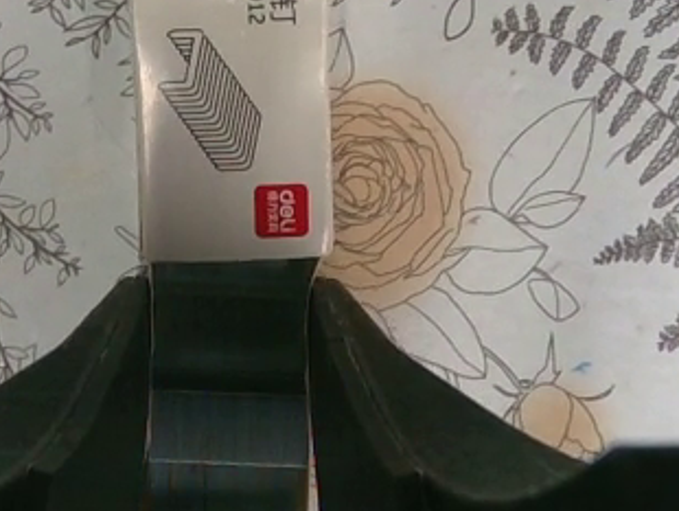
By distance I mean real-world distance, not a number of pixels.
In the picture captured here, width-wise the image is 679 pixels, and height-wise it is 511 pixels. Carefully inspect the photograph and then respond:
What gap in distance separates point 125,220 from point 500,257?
6.7 centimetres

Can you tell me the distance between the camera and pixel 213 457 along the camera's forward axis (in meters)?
0.146

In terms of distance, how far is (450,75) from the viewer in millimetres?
153

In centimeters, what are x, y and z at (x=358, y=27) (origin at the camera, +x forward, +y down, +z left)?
(15.0, -4.0, -0.3)

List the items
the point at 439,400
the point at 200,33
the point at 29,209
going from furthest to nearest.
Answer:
the point at 29,209
the point at 200,33
the point at 439,400

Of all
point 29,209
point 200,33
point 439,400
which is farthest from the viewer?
point 29,209

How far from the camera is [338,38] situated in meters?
0.150

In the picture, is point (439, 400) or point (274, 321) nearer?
point (439, 400)

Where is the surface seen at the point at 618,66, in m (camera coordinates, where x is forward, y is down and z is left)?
(0.156, -0.033, -0.049)

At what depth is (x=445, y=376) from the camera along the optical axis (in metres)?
0.160

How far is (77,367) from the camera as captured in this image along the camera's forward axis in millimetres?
99

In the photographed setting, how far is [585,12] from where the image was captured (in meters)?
0.154

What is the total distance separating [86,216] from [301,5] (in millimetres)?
54

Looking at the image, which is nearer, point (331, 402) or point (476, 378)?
point (331, 402)

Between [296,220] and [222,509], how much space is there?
0.051m

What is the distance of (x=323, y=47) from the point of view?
0.430 ft

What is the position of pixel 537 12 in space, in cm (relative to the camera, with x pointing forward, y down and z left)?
(15.3, -4.3, -3.5)

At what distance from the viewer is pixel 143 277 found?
5.84 inches

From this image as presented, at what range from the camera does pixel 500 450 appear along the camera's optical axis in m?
0.080

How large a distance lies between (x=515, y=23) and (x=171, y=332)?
8.0 cm
